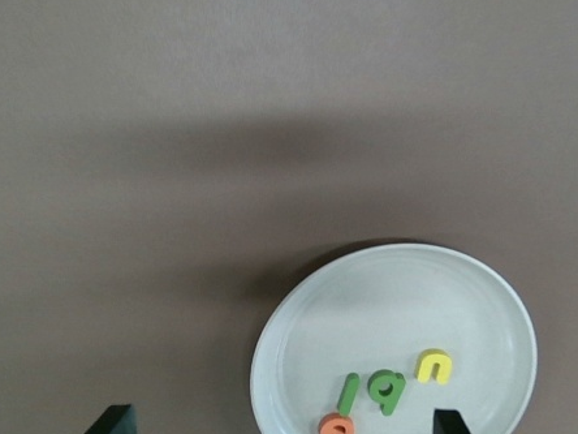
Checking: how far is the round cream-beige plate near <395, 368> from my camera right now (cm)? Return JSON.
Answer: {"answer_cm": 35.6}
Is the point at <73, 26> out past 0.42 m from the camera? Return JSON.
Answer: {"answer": false}
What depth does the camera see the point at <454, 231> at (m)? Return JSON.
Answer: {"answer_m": 0.336}
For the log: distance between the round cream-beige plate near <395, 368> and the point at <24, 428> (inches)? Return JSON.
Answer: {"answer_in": 10.6}
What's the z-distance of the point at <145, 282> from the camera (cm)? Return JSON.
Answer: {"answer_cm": 34.1}
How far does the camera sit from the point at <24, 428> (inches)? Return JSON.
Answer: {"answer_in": 14.4}
